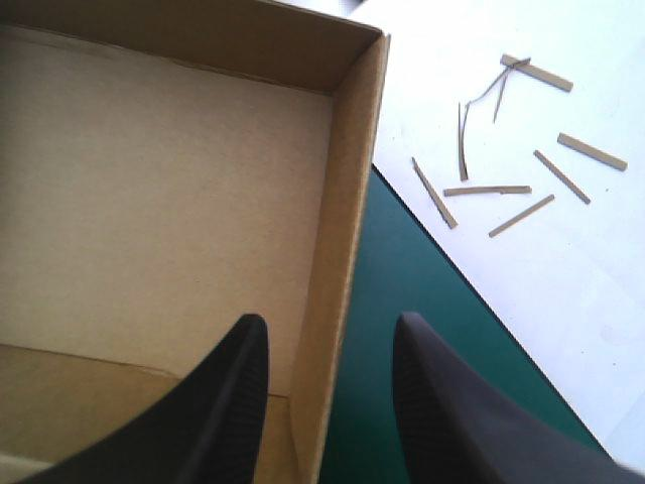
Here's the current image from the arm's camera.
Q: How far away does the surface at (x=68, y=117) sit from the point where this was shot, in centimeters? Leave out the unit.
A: 28.3
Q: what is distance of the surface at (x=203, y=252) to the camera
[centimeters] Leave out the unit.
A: 28.8
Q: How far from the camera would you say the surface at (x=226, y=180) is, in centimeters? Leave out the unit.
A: 28.7
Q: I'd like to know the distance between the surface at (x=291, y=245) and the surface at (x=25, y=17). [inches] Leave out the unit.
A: 7.4
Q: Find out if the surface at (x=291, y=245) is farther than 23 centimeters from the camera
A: yes
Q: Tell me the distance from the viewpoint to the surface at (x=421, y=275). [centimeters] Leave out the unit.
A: 30.2
